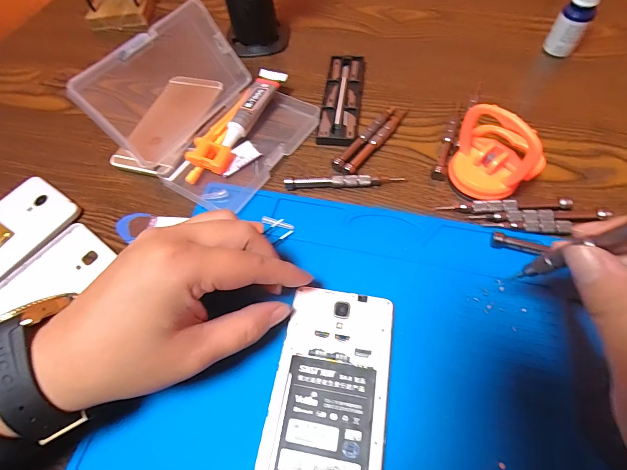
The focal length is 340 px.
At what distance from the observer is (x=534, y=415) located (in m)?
0.197

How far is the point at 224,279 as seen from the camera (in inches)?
7.04

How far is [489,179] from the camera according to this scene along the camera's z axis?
270 mm

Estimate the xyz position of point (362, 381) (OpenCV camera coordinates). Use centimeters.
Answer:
(3.1, 9.3, 21.4)

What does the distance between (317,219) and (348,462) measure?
0.552ft

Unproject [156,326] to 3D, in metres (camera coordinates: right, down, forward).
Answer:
(-0.078, 0.045, 0.167)

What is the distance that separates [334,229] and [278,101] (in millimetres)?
169

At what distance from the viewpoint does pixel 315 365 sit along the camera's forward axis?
0.219 metres

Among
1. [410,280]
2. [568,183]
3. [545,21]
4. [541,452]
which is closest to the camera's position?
[541,452]

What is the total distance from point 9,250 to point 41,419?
0.602 feet

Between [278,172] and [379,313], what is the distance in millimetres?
158

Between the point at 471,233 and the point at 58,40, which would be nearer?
the point at 471,233

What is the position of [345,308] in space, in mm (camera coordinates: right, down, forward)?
(22, 51, 232)

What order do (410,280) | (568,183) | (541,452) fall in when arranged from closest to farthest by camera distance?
(541,452) < (410,280) < (568,183)

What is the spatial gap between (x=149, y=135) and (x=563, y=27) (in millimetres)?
434

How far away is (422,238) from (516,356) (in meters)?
0.099

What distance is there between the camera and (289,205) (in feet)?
0.949

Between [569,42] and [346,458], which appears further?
[569,42]

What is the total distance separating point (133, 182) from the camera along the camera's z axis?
0.320 metres

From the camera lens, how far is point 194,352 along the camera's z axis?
18.1cm

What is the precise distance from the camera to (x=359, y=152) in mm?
306

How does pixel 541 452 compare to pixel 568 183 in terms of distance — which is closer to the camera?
pixel 541 452

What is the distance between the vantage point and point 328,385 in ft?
0.703
